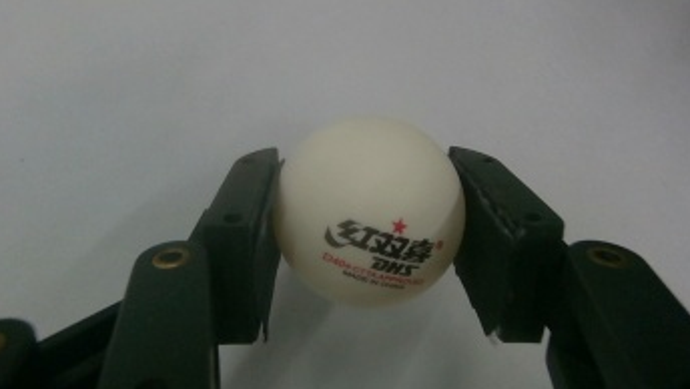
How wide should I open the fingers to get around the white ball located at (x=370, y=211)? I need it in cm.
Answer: 3.2 centimeters
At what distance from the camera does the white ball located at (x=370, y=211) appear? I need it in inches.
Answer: 2.6 inches
